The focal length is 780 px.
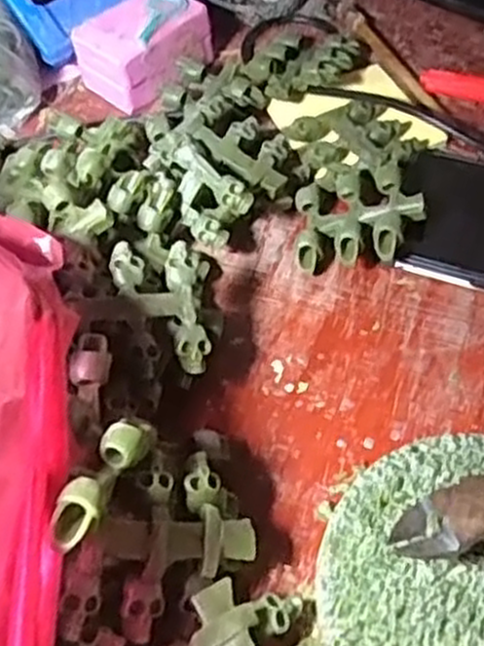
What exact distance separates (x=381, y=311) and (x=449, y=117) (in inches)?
5.63

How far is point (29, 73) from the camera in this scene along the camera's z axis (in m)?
0.45

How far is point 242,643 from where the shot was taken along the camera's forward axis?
0.825 feet

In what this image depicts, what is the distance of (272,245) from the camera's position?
0.38 m

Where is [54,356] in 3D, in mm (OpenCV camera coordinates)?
(-58, 10, 252)

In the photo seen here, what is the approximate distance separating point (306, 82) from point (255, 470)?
8.77 inches

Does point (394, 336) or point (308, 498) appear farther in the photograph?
point (394, 336)

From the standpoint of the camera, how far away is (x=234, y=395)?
33.5cm

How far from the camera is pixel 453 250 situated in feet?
1.16

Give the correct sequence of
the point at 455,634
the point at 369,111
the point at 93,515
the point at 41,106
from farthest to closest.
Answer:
the point at 41,106
the point at 369,111
the point at 455,634
the point at 93,515

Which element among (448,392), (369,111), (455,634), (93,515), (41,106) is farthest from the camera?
(41,106)

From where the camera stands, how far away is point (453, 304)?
35.0 cm

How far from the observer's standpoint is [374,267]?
366 mm

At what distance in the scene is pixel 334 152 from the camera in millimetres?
398

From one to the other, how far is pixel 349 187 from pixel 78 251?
0.440 feet

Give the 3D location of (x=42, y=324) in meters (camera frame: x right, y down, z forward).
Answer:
(-0.062, 0.000, 0.252)

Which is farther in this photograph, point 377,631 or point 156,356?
point 156,356

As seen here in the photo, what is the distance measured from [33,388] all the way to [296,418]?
0.408 feet

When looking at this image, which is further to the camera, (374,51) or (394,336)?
(374,51)

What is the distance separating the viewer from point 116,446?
0.815ft

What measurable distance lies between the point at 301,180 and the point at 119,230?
9.4 centimetres

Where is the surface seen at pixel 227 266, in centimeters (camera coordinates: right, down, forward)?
(-0.6, -2.8, 37.9)

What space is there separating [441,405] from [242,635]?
126 millimetres
